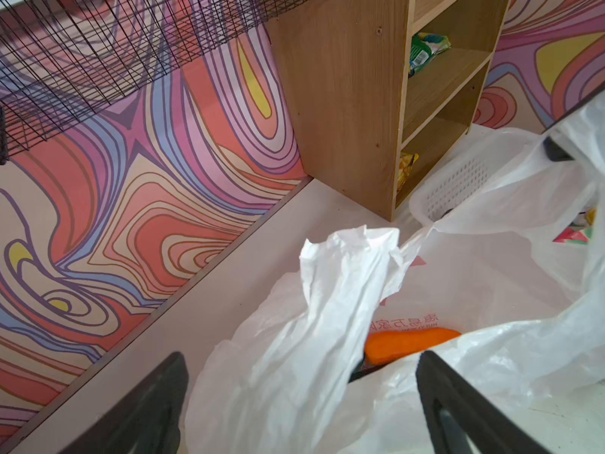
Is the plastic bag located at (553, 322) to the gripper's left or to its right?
right

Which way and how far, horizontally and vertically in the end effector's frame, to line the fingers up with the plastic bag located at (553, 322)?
141 millimeters to the right and 21 millimeters down

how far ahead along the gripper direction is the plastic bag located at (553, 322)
40 millimeters

